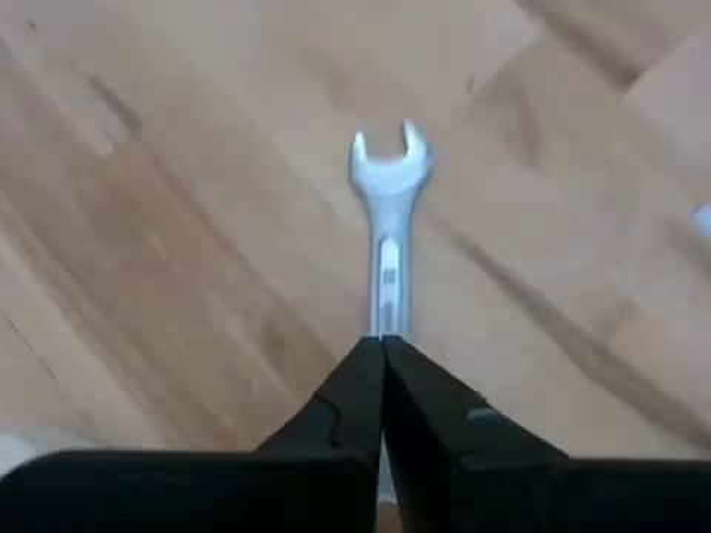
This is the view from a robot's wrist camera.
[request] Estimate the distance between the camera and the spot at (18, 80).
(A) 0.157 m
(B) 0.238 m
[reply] A
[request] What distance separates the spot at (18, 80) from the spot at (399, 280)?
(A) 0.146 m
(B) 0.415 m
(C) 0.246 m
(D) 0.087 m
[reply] A
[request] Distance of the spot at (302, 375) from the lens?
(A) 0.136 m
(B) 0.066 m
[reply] A
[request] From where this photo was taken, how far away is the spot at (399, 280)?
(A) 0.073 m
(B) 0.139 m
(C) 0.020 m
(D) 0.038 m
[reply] B
